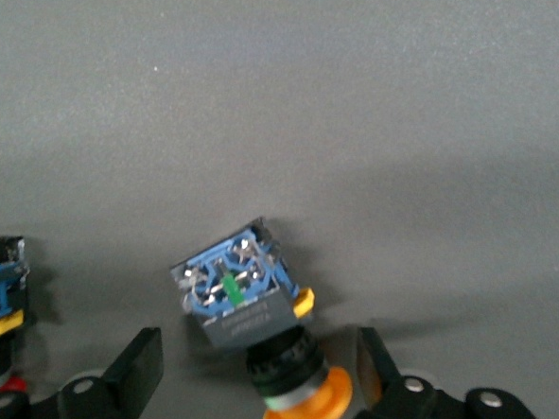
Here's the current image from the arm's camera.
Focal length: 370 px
**Question:** What is the direct line distance between the spot at [137, 1] and the yellow-capped button at [254, 340]? I need it in centimetres. A rough figure will do. Tell me briefly.
**Answer:** Just about 14 cm.

**Question:** what is distance of the yellow-capped button at [254, 340] to the camera
I need it in centimetres. A rough figure will do. Tell me briefly.
**Answer:** Roughly 13 cm from the viewpoint.

**Question:** what is distance of the spot at [328, 27] to the camera
I need it in centimetres. A rough figure will do. Tell me briefly.
**Answer:** About 14 cm from the camera.

**Question:** In terms of depth, which comes first from the camera: the spot at [77, 392] or the spot at [393, 118]? Answer in a sentence.
**Answer:** The spot at [77, 392] is in front.

**Question:** For this photo, is the spot at [131, 399] or the spot at [178, 349] closer to the camera? Answer in a sentence.
**Answer:** It looks like the spot at [131, 399] is nearer.

